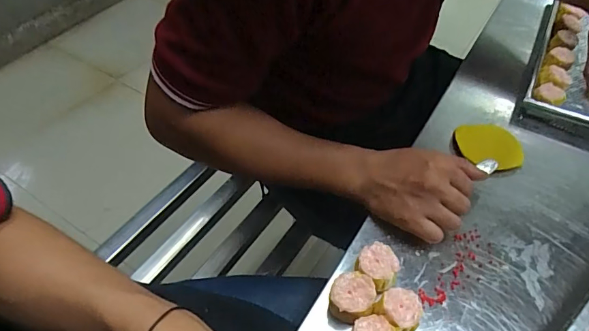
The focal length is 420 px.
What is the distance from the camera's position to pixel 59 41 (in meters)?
1.94

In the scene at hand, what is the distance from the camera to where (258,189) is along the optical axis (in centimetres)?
71.8

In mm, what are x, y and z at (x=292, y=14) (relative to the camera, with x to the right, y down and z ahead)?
(-2, -144, 401)

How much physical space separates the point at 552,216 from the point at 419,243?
0.546 feet

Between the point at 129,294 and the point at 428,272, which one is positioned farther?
the point at 428,272

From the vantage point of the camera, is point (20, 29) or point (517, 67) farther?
point (20, 29)

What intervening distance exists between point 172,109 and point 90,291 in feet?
0.62

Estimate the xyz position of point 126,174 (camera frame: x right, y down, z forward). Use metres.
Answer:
(-0.756, 0.041, 1.894)

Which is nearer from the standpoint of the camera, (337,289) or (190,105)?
(337,289)

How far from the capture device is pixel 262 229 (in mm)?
700

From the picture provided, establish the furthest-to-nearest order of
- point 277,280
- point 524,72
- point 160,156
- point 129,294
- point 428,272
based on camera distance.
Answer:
point 160,156
point 524,72
point 277,280
point 428,272
point 129,294

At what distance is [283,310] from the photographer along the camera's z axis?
1.630 feet

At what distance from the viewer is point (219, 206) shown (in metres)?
0.73

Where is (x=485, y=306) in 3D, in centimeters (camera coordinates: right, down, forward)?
(18.1, 13.3, 39.8)

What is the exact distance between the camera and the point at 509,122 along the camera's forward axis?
58.3cm

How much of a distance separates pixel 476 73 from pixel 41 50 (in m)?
1.90

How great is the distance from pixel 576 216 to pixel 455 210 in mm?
169

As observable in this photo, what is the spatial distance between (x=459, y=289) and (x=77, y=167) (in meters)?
1.83

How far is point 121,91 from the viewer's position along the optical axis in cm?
185.9

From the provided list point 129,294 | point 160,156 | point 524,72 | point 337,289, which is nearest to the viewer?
point 129,294

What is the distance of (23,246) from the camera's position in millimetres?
324

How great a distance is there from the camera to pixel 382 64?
0.53 metres

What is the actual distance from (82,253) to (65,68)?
1.84m
